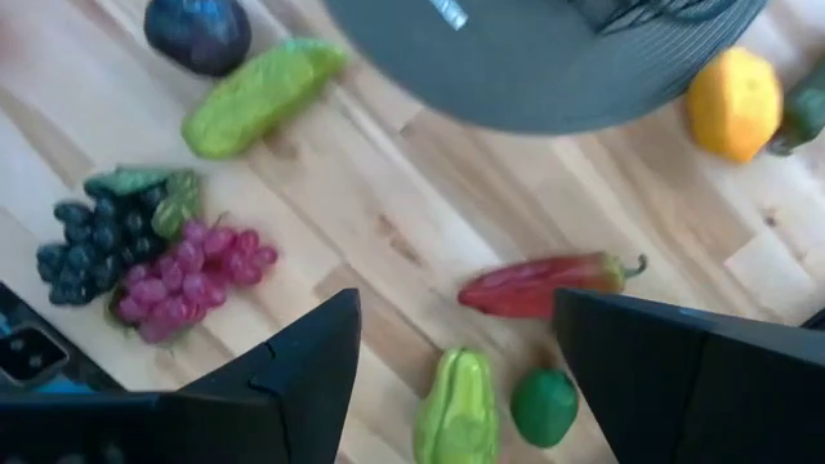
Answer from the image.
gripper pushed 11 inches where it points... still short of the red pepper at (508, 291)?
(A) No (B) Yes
(A) No

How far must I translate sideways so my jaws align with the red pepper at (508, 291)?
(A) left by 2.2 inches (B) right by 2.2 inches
(B) right by 2.2 inches

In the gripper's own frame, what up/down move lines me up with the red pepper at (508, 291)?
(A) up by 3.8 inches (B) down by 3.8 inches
(B) down by 3.8 inches

